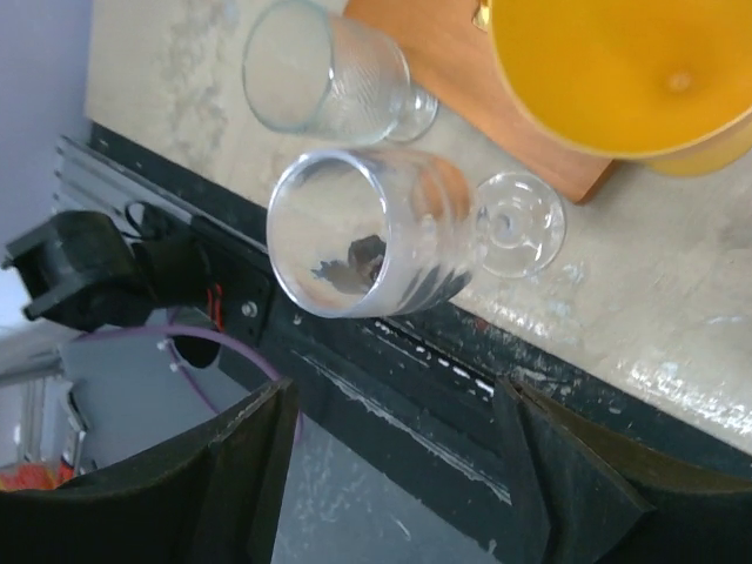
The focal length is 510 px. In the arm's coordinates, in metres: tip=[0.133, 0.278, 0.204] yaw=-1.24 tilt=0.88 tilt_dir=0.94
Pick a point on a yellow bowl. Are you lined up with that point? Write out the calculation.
Yellow bowl: at (648, 79)
Going straight down, the gripper lands at: (582, 298)
Gap right in the image ≈ 0.041 m
Gap up in the image ≈ 0.107 m
Image right, in the arm's axes = (cos(yaw), sin(yaw)) = (cos(-1.24), sin(-1.24)) = (0.325, -0.946)
Image up, in the arm's axes = (-sin(yaw), cos(yaw)) = (0.946, 0.325)
Move = gap right × image right + gap up × image up = 0.041 × (0.325, -0.946) + 0.107 × (0.946, 0.325) = (0.115, -0.004) m
New position = tip + move = (0.133, 0.278) + (0.115, -0.004) = (0.248, 0.274) m
Distance to move = √(0.115² + (-0.004)²) = 0.115 m
Lined up (within 0.02 m)? 0.115 ≥ 0.02, so no
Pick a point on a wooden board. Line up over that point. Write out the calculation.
Wooden board: at (436, 34)
Going straight down, the gripper lands at: (582, 298)
Gap right in the image ≈ -0.087 m
Gap up in the image ≈ 0.160 m
Image right, in the arm's axes = (cos(yaw), sin(yaw)) = (cos(-1.24), sin(-1.24)) = (0.325, -0.946)
Image up, in the arm's axes = (-sin(yaw), cos(yaw)) = (0.946, 0.325)
Move = gap right × image right + gap up × image up = -0.087 × (0.325, -0.946) + 0.160 × (0.946, 0.325) = (0.123, 0.134) m
New position = tip + move = (0.133, 0.278) + (0.123, 0.134) = (0.256, 0.412) m
Distance to move = √(0.123² + 0.134²) = 0.182 m
Lined up to begin with (within 0.02 m)? 0.182 ≥ 0.02, so no
